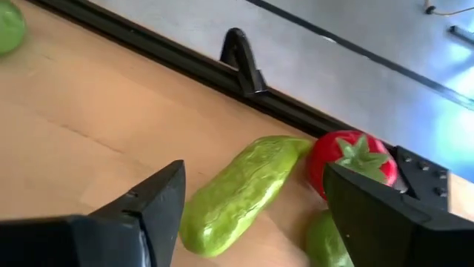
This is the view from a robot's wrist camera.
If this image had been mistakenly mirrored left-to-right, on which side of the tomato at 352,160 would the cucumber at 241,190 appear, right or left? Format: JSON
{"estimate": "right"}

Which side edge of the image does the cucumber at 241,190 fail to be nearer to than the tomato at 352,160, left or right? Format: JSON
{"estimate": "right"}

